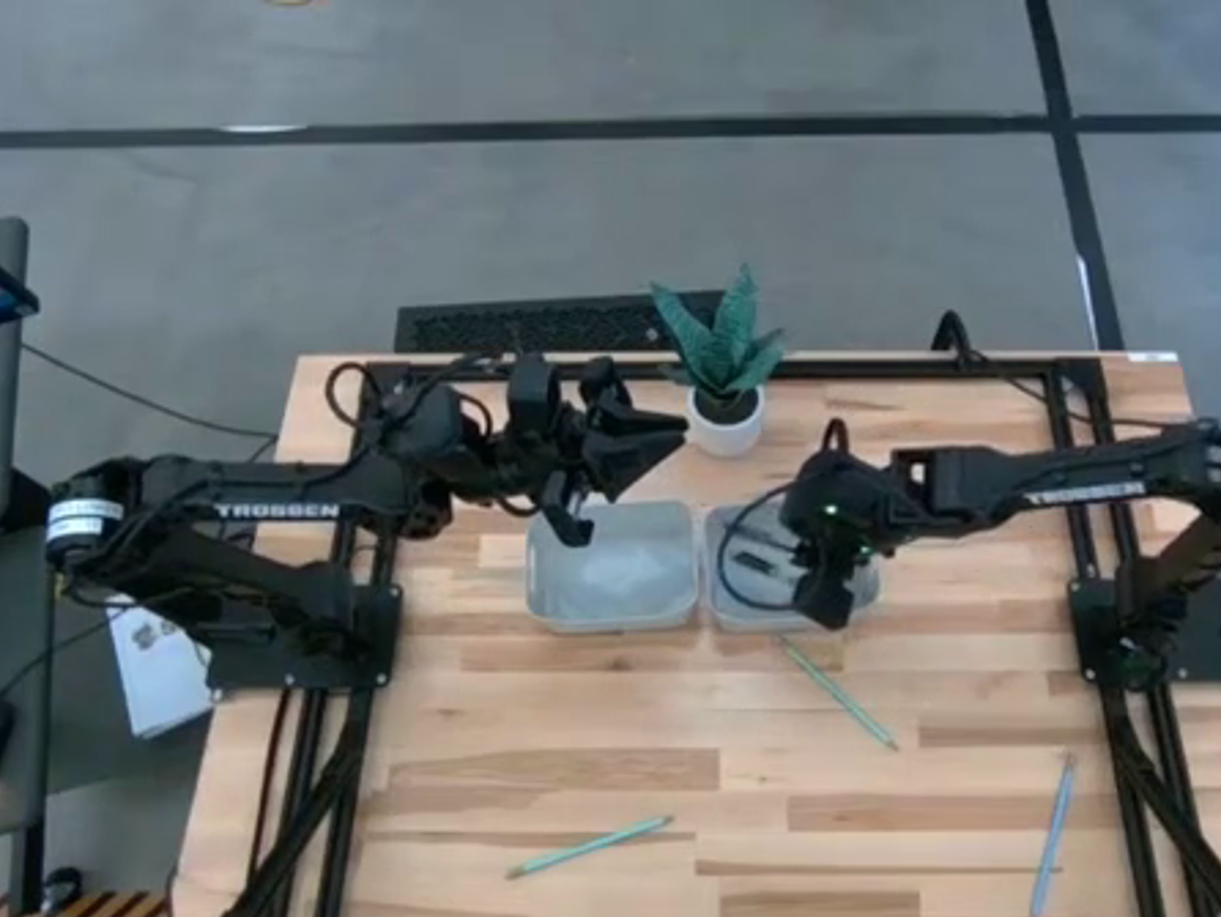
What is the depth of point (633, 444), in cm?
68.5
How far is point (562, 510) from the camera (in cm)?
64.0
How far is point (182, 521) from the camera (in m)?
0.68
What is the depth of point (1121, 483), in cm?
69.0
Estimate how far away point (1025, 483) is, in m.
0.73
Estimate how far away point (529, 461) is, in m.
0.71
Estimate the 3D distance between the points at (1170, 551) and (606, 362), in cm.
56.9
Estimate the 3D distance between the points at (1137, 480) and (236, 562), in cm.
79.2
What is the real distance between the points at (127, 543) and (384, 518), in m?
0.19
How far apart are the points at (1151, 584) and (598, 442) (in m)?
0.58
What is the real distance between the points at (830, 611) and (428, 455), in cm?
41.7
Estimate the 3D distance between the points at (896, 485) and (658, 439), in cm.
23.7
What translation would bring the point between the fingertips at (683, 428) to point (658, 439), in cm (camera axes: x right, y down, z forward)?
-1.9, 0.9, -1.0
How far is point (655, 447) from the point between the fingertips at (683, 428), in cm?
2.7
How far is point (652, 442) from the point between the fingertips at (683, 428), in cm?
2.8
